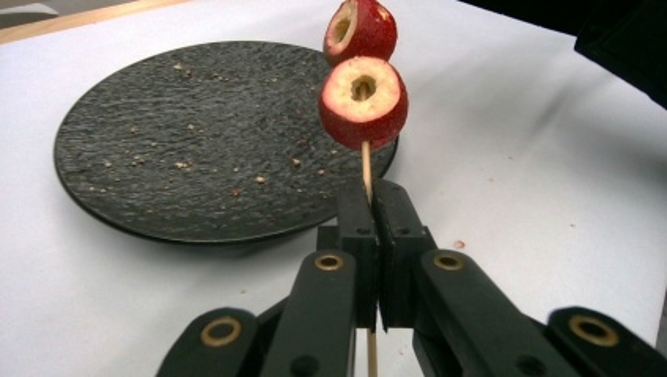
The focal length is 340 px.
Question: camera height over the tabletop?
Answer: The camera is at 0.157 meters.

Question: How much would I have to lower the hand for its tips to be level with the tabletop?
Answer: I'd estimate 0.069 meters.

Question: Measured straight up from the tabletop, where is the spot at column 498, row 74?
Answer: Its height is 0.000 meters.

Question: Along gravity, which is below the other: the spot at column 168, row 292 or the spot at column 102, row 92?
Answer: It's the spot at column 168, row 292.

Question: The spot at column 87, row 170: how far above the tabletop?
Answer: It's 0.021 meters up.

